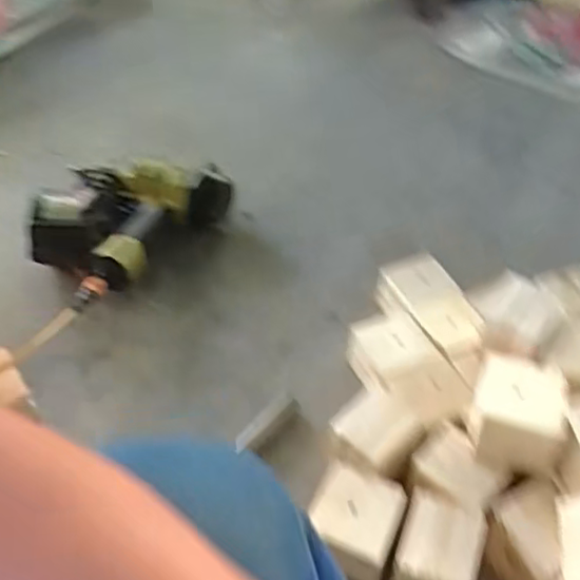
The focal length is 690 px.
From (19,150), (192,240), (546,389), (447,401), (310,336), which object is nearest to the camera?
(546,389)

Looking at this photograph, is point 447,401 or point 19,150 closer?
point 447,401

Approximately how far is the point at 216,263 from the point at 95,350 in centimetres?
25.1

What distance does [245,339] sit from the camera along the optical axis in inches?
43.04

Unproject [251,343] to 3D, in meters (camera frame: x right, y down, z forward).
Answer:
(-0.060, 0.082, 1.088)

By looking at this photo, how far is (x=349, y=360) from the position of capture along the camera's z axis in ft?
3.29

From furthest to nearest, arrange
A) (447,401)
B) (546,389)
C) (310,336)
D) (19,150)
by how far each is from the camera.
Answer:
1. (19,150)
2. (310,336)
3. (447,401)
4. (546,389)

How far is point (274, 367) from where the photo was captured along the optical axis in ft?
3.49

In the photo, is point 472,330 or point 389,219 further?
point 389,219

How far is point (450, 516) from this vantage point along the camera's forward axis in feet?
2.53

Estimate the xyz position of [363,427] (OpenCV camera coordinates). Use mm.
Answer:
(90, 167, 851)

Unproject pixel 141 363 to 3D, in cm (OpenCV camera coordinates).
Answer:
(-22.2, 10.9, 105.8)

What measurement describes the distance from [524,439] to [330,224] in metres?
0.76

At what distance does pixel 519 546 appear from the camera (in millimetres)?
753

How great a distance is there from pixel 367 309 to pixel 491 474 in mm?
359

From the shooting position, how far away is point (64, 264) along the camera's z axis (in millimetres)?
1093

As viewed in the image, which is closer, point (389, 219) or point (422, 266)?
point (422, 266)

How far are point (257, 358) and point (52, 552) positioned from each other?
2.685 feet

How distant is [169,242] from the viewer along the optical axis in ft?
3.94

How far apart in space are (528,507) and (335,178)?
0.84 m

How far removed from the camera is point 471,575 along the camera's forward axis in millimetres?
737

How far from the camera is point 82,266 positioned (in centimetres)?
107.7

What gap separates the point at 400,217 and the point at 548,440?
2.592 feet
